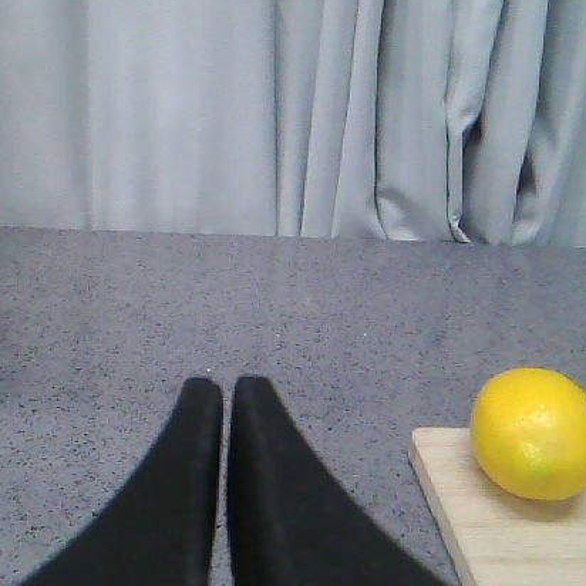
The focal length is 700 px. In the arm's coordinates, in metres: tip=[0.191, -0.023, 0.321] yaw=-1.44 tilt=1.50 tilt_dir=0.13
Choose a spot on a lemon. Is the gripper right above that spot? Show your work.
Lemon: pixel (536, 433)
Spot straight below the gripper: below the image
Offset right in the image ≈ 0.163 m
Offset up in the image ≈ 0.184 m
Image right, in the arm's axes = (cos(yaw), sin(yaw)) = (cos(-1.44), sin(-1.44)) = (0.130, -0.991)
Image up, in the arm's axes = (-sin(yaw), cos(yaw)) = (0.991, 0.130)
Move = offset right · image right + offset up · image up = 0.163 · (0.130, -0.991) + 0.184 · (0.991, 0.130) = (0.204, -0.138) m
Target = tip + move = (0.191, -0.023) + (0.204, -0.138) = (0.395, -0.161) m
Length of the move = √(0.204² + (-0.138)²) = 0.246 m
Lined up (within 0.02 m)? 0.246 ≥ 0.02, so no
